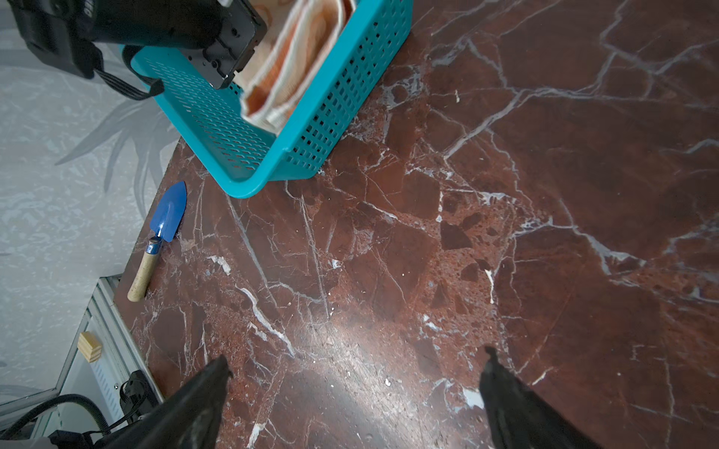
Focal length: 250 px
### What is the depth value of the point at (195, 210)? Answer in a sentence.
Its depth is about 40.8 cm.

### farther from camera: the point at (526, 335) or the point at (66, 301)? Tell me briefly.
The point at (66, 301).

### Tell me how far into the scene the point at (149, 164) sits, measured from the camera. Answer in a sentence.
It's roughly 48.8 cm from the lens.

